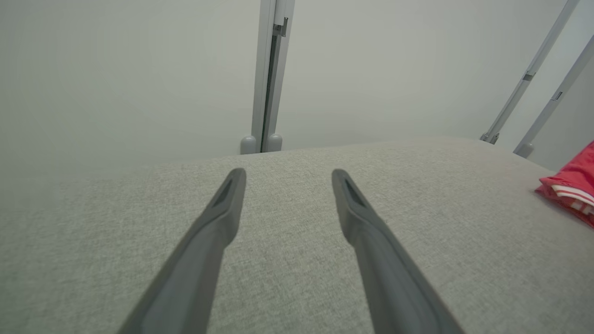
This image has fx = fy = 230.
Operator: Measure how far the upright metal post at <268, 73> and the pale wall at <115, 70> are from each other. Give it in cm. Return JSON.
Robot: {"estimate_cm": 28.5}
Operator: Tell which is farther away: the upright metal post at <268, 73> or the pale wall at <115, 70>. Return JSON.
Robot: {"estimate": "upright metal post"}
Operator: i need the depth for the spot at pixel <530, 99>
Give it in cm. Return JSON.
Robot: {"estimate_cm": 82.5}
Operator: What's the camera's distance to the spot at pixel <147, 249> (cm)? Return JSON.
Robot: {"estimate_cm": 15.6}
Operator: Let me know the depth of the spot at pixel <230, 200>. Give it in cm. Return JSON.
Robot: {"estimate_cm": 8.3}
Operator: Hey, which is nearer the camera, the spot at pixel <474, 57> or the spot at pixel <264, 94>? Return JSON.
Robot: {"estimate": "spot at pixel <264, 94>"}
